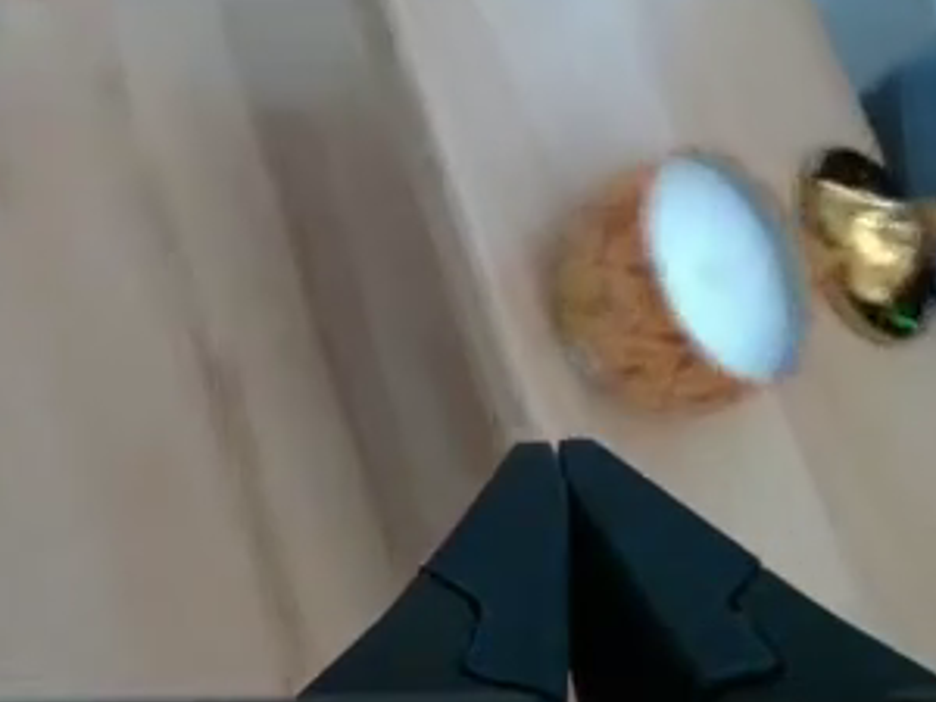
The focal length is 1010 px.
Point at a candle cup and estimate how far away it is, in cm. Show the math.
Position in the image: (675, 273)
Endpoints: (634, 171), (713, 408)
Apparent size = √((713 − 634)² + (408 − 171)²) = 250 px
True size ≈ 5.8 cm
Distance = focal length × true size / apparent size = 1010 × 5.8 / 250 = 23.4 cm
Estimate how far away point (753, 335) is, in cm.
23.8
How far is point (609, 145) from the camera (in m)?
0.276
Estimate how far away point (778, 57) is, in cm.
34.5
